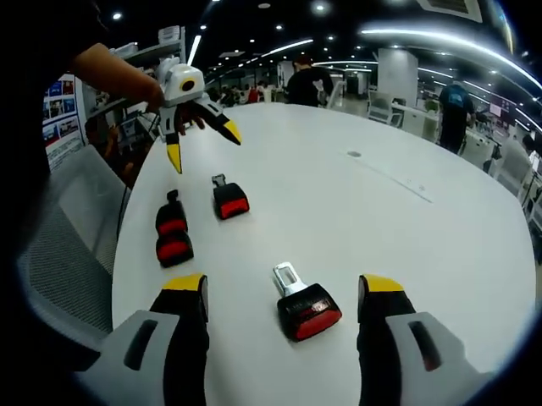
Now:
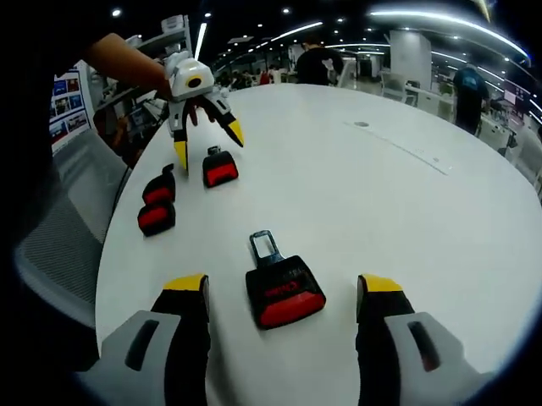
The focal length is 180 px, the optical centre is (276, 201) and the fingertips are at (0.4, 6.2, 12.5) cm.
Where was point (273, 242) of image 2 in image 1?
[294, 273]
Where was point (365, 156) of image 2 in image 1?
[359, 187]
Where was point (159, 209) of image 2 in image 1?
[177, 242]
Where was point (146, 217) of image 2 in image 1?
[164, 251]
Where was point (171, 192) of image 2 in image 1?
[184, 223]
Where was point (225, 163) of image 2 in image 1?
[236, 198]
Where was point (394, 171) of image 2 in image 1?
[384, 201]
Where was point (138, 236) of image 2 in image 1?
[154, 264]
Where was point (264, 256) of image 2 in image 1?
[288, 286]
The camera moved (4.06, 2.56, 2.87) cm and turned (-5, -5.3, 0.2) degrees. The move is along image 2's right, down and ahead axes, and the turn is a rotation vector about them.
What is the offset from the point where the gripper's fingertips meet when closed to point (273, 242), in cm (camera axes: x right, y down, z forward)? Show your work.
Match in image 1: (294, 273)
Lens distortion: small
Without the rotation = (294, 273) rotated by (5, 5.3, -0.2) degrees = (310, 256)
Disparity in x = 310 - 273 = 37 px
Pixels from centre = 310 - 276 = 34 px
Depth = (focal length * move right - pixels from centre * move ahead) / disparity = (180 * 4.06 - 34 * 2.87) / 37 = (730.8 - 97.58) / 37 = 633.22 / 37 = 17.1 cm
Right of the camera = (x - centre x) * depth / focal length = (273 - 276) * 17.1 / 180 = -0.3 cm
Down from the camera = (y - centre y) * depth / focal length = (242 - 201) * 17.1 / 180 = 3.9 cm
Offset = (right, down, depth) - fingertips = (-0.3, 3.9, 17.1) - (0.4, 6.2, 12.5) = (-0.7, -2.3, 4.6) cm
Between the fingers? no
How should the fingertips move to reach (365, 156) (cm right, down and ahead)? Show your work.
Match in image 1: (359, 187)
Lens distortion: too large to triangulate
Depth ≈ 28.5 cm
Right of the camera ≈ 15.8 cm
Down from the camera ≈ -8.1 cm
Offset = (right, down, depth) - fingertips = (15.8, -8.1, 28.5) - (0.4, 6.2, 12.5) = (15.4, -14.3, 16.0) cm
Between the fingers? no
